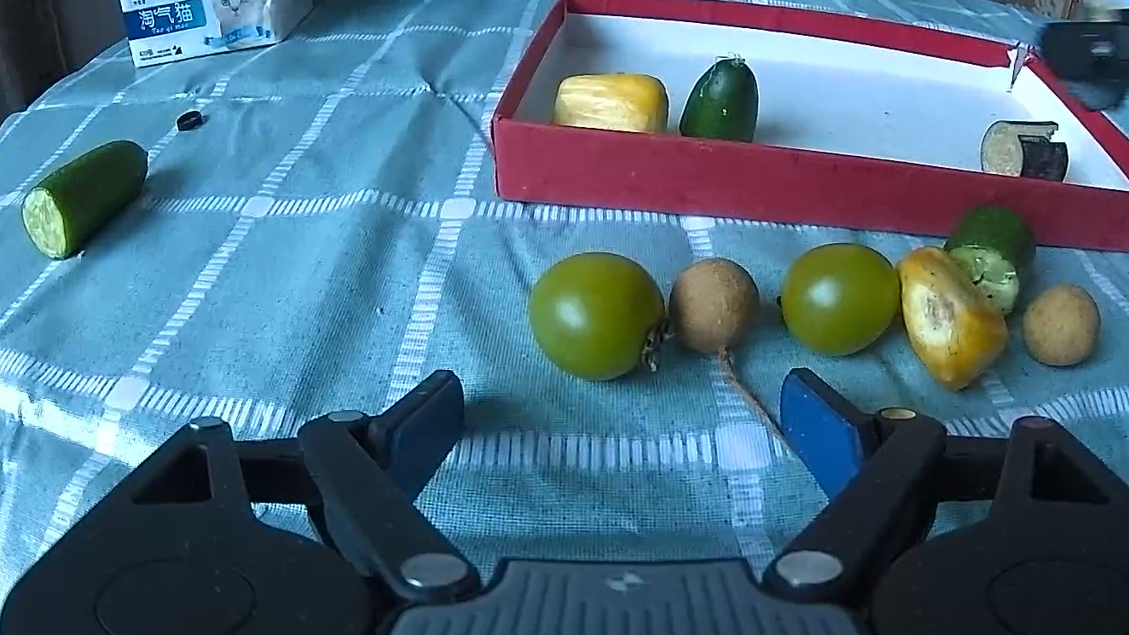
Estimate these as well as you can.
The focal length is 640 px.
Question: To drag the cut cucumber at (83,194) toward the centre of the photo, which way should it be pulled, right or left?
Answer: right

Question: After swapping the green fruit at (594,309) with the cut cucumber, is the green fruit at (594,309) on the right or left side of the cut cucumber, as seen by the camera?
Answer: left

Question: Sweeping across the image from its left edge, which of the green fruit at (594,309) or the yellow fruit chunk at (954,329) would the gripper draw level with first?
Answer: the green fruit

